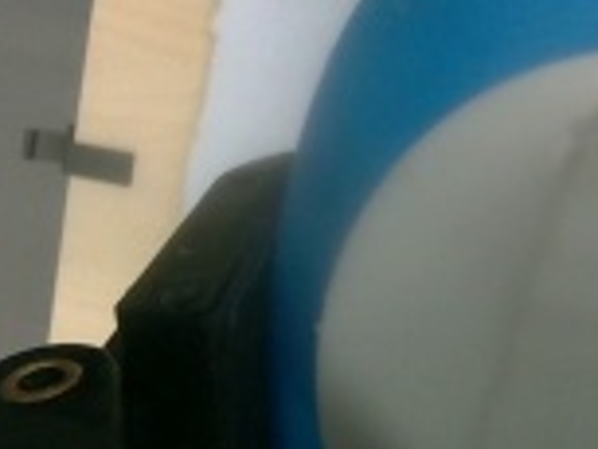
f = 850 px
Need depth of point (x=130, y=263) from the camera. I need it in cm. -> It's 56.6 cm away.
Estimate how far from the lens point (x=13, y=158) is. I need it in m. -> 1.296 m from the camera.
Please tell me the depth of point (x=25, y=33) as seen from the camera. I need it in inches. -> 49.7 in or so.
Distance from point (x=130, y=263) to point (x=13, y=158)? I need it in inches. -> 31.4 in or so.
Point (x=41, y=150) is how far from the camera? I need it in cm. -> Maybe 59.0 cm.
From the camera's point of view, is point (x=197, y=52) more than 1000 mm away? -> no
